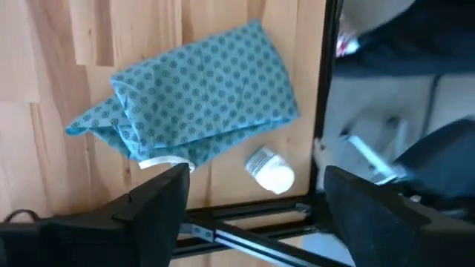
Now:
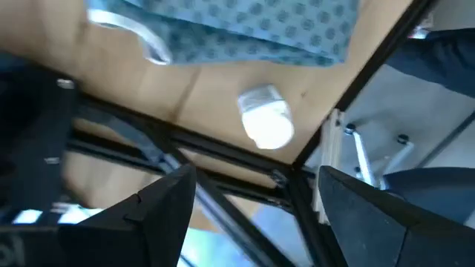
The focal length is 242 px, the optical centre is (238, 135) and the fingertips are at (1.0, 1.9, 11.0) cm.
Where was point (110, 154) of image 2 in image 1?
[177, 252]
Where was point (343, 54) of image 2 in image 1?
[296, 111]
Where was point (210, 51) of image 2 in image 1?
[215, 148]
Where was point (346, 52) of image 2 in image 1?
[297, 109]
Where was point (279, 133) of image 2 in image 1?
[284, 178]
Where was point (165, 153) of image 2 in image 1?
[215, 230]
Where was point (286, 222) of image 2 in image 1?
[329, 241]
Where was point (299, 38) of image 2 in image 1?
[266, 116]
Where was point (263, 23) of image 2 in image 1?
[240, 119]
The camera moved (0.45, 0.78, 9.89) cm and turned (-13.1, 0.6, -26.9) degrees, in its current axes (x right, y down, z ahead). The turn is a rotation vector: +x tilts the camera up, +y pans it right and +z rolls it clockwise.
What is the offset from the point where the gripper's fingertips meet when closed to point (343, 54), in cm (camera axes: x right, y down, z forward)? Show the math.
Match in image 1: (296, 111)
Lens distortion: small
Corrected for the turn = (296, 111) rotated by (13.1, -0.6, 26.9) degrees = (313, 85)
Disparity in y = 85 - 54 = 31 px
Pixels from centre = 85 - 135 = -50 px
Depth = (focal length × move down - pixels from centre × move ahead) / disparity = (242 × 0.78 - (-50) × 9.89) / 31 = (188.76 - (-494.5)) / 31 = 683.26 / 31 = 22.0 cm
Right of the camera = (x - centre x) × depth / focal length = (343 - 238) × 22.0 / 242 = 9.5 cm
Down from the camera = (y - centre y) × depth / focal length = (54 - 135) × 22.0 / 242 = -7.4 cm
Offset = (right, down, depth) - fingertips = (9.5, -7.4, 22.0) - (1.0, 1.9, 11.0) = (8.5, -9.3, 11.0) cm
Between the fingers? no
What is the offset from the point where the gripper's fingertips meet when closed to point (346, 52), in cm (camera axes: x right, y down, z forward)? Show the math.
Match in image 1: (297, 109)
Lens distortion: small
Corrected for the turn = (297, 109) rotated by (13.1, -0.6, 26.9) degrees = (315, 84)
Disparity in y = 84 - 52 = 32 px
Pixels from centre = 84 - 135 = -51 px
Depth = (focal length × move down - pixels from centre × move ahead) / disparity = (242 × 0.78 - (-51) × 9.89) / 32 = (188.76 - (-504.39)) / 32 = 693.15 / 32 = 21.7 cm
Right of the camera ≈ 9.7 cm
Down from the camera ≈ -7.6 cm
Offset = (right, down, depth) - fingertips = (9.7, -7.6, 21.7) - (1.0, 1.9, 11.0) = (8.7, -9.5, 10.7) cm
Between the fingers? no
